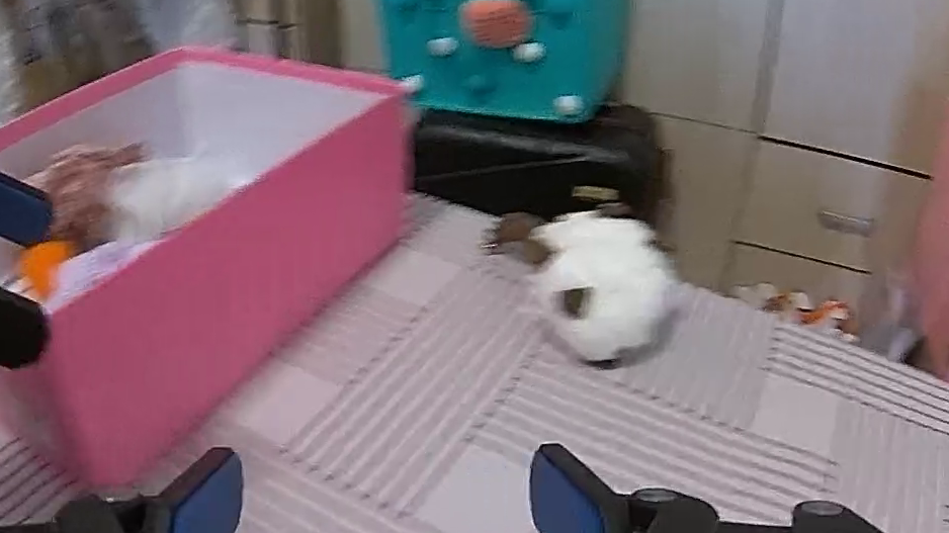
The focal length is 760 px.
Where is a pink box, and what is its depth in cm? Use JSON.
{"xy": [148, 350], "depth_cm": 32.8}
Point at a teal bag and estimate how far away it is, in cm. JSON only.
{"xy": [485, 30], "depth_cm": 92.0}
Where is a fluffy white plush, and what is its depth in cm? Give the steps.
Location: (608, 258)
Edges: (573, 214), (634, 350)
Size in pixels = sqrt((634 - 573)^2 + (350 - 214)^2) = 149 px
Real size: about 8.2 cm
Distance = focal length * real size / size in pixels = 760 * 8.2 / 149 = 41.8 cm
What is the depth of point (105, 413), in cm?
31.6
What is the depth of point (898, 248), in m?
1.01
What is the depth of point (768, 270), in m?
1.15
